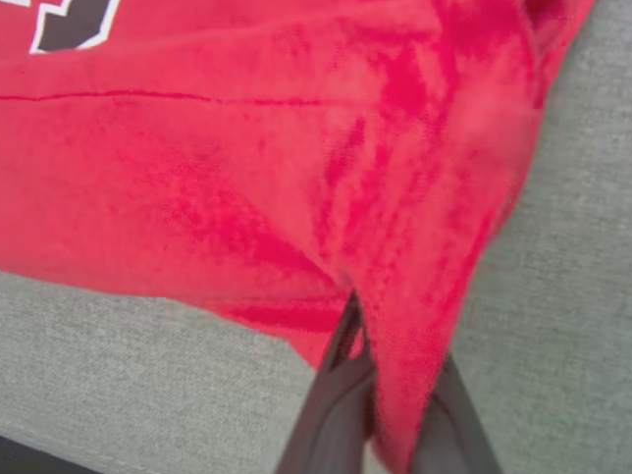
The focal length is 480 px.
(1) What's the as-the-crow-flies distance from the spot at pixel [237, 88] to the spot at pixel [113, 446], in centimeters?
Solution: 13.2
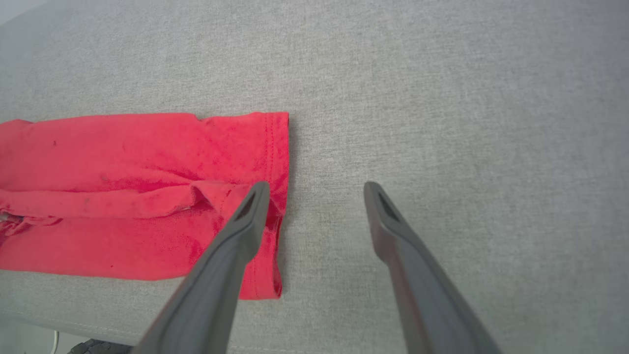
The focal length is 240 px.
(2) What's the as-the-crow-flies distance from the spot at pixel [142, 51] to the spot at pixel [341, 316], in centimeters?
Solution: 31.1
